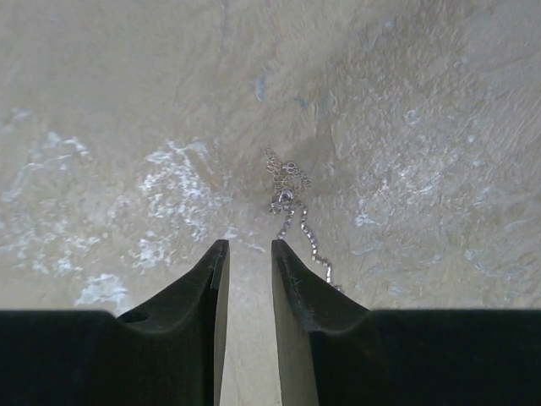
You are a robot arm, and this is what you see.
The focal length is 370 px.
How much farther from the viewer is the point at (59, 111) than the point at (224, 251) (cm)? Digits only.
3.3

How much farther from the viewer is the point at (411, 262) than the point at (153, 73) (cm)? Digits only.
2.5

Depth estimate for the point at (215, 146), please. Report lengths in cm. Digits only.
16.2

